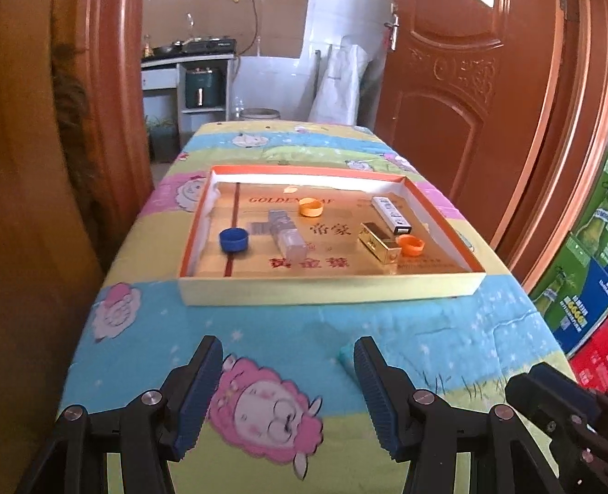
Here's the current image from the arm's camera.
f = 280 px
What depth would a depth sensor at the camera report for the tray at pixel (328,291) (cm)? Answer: 23.2 centimeters
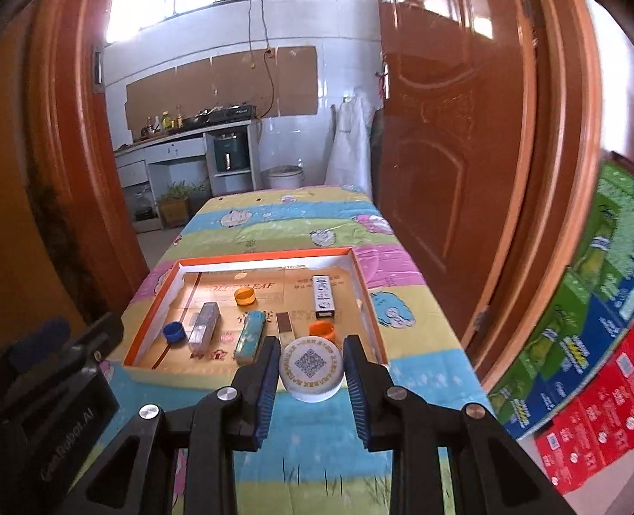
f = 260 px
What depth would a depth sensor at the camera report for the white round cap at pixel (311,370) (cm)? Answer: 10.6 centimeters
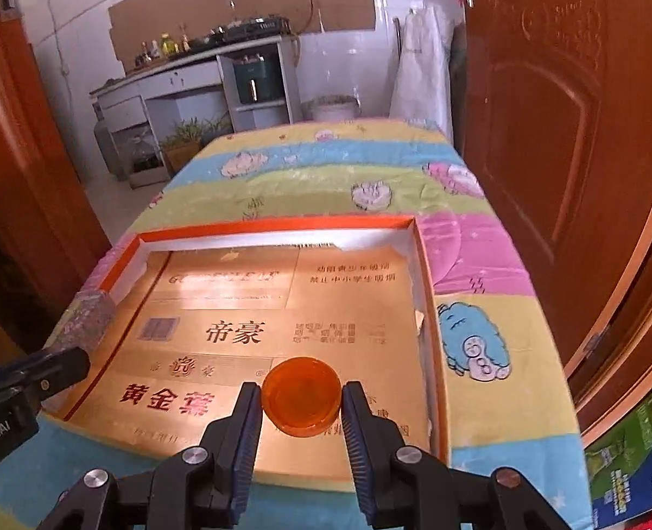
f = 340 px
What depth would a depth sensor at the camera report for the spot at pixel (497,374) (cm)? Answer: 20.5 centimeters
